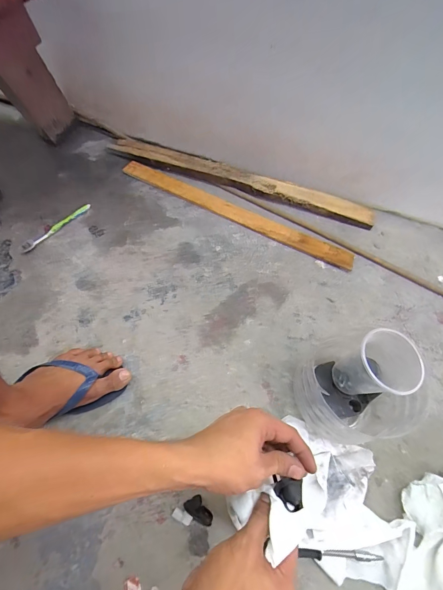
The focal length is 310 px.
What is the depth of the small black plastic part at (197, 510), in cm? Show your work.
Edge pixels: (191, 497), (209, 526)
Physical span ≈ 5.0 cm
Span in the image = √((209 - 191)² + (526 - 497)²) = 34 px
Depth = focal length × physical span / span in the image = 310 × 5.0 / 34 = 45.6 cm
